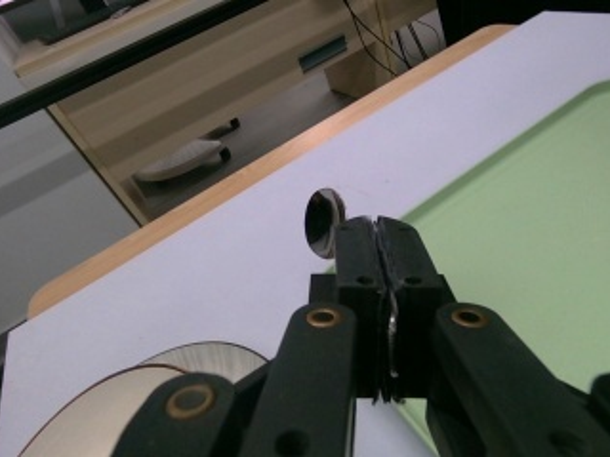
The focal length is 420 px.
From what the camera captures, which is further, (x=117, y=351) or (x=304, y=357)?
(x=117, y=351)

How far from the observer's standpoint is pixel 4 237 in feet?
4.199

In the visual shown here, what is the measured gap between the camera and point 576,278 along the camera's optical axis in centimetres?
25.3

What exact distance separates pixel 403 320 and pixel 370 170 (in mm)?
361

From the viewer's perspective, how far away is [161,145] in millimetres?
1454

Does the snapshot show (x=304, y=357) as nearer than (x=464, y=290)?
Yes

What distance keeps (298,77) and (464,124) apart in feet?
3.985

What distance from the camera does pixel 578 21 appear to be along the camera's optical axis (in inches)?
20.61

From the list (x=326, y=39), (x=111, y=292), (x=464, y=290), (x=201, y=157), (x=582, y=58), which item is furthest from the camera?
(x=201, y=157)

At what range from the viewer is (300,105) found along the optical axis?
209.3 centimetres

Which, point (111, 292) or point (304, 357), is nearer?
point (304, 357)

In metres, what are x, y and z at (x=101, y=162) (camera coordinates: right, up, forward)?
(-0.649, 0.211, 1.366)

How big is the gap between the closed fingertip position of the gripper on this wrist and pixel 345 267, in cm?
2.4

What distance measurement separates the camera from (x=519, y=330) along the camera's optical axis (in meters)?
0.242

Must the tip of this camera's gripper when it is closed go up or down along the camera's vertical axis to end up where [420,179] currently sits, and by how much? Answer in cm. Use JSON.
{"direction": "up", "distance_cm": 5.4}

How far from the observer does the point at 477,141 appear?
402mm

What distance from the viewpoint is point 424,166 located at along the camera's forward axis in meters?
0.401

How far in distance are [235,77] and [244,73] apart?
0.036 meters

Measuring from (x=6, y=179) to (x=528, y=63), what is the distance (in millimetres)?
1347

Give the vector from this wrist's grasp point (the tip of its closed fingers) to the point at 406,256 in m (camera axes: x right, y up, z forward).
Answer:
(0.006, 0.001, -0.021)

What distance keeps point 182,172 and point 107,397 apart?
172.3cm

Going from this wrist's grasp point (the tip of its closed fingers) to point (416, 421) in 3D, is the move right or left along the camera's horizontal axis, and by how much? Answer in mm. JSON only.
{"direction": "right", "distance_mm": 44}

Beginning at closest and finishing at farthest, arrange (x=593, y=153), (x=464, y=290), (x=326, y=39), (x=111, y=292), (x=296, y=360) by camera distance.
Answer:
(x=296, y=360)
(x=464, y=290)
(x=593, y=153)
(x=111, y=292)
(x=326, y=39)

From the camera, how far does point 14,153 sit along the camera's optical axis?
121.0 cm

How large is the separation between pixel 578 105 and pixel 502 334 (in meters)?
0.417

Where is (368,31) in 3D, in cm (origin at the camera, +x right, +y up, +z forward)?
(24.4, 75.0, 155.4)

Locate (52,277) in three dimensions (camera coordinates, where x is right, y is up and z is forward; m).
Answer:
(-0.816, -0.158, 1.387)
